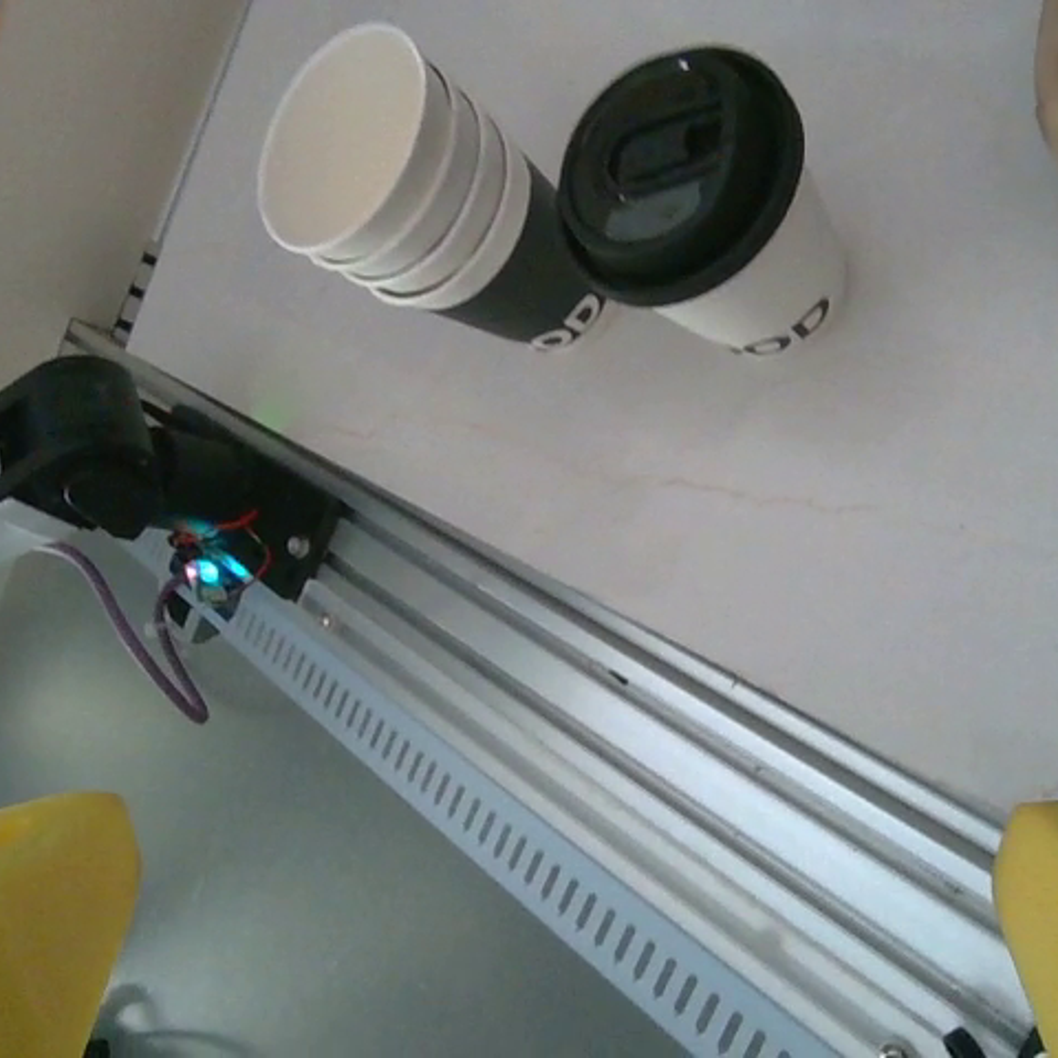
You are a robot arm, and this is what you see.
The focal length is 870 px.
Edge to edge, the black sip lid at pixel x=682, y=164 spans 8.3 cm.
The camera sees the black sip lid at pixel x=682, y=164 at a depth of 27.2 cm.
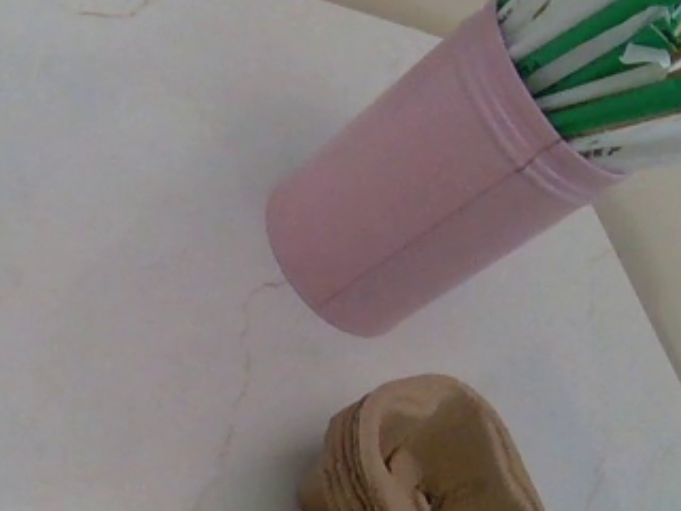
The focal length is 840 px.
Edge to edge, the smooth pink tumbler at pixel x=454, y=169 spans 9.6 cm.
The camera sees the smooth pink tumbler at pixel x=454, y=169 at a depth of 37.0 cm.
